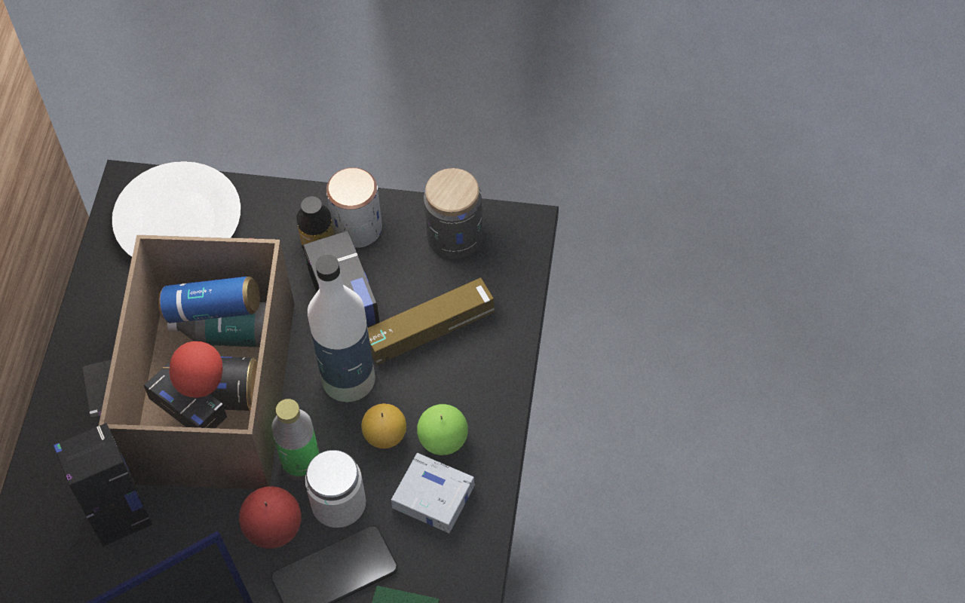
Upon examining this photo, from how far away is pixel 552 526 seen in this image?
2.969 m

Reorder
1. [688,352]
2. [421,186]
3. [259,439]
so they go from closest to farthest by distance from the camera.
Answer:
[259,439] → [688,352] → [421,186]

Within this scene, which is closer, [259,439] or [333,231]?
[259,439]

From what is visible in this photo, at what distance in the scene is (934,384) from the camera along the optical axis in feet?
10.180

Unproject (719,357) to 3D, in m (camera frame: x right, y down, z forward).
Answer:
(0.453, 0.107, 3.143)

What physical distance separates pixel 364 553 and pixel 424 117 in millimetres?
1452

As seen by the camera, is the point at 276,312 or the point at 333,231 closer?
the point at 276,312

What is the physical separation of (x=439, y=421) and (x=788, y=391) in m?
1.073

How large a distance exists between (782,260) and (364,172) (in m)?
1.151

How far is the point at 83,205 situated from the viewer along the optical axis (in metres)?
2.699

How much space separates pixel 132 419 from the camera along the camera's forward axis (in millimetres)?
2271

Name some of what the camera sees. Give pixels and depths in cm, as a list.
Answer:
- box (433,492): 222.1 cm
- can (355,206): 237.2 cm

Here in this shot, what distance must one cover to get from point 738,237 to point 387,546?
1.335 metres

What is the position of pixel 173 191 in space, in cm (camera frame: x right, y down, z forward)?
(-47.3, -16.9, 252.1)

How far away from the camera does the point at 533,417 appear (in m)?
3.085

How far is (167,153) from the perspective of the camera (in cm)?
342.4

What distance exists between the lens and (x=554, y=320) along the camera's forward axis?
10.477 ft

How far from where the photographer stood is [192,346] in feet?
7.118
